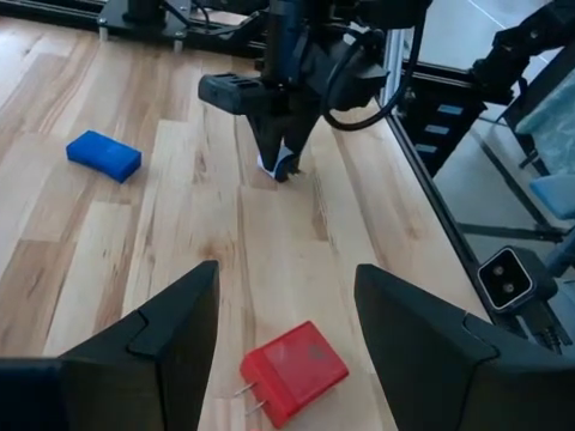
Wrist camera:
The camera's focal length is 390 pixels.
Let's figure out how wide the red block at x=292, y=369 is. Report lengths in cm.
5.9
